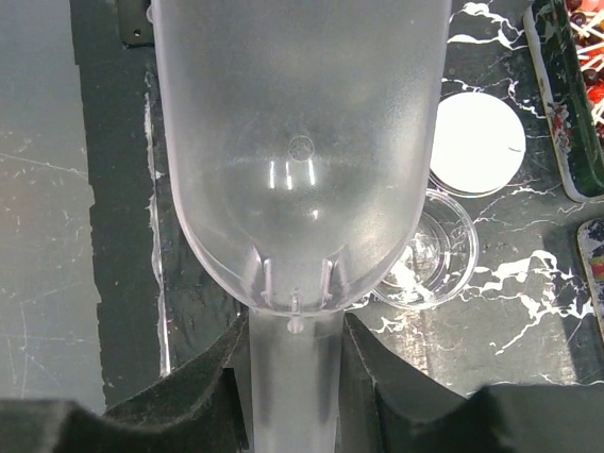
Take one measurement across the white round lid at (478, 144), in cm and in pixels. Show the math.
True size ≈ 8.3 cm
Edge pixels: (471, 195), (487, 94)
Size in pixels = √((487 - 471)² + (195 - 94)²) = 102 px
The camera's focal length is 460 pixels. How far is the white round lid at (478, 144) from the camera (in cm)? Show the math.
Distance = focal length × true size / size in pixels = 460 × 8.3 / 102 = 37.4 cm
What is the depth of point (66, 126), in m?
0.388
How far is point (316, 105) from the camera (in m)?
0.098
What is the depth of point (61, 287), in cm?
37.7
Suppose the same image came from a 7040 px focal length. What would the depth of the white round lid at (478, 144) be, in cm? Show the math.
Distance = focal length × true size / size in pixels = 7040 × 8.3 / 102 = 572.9 cm
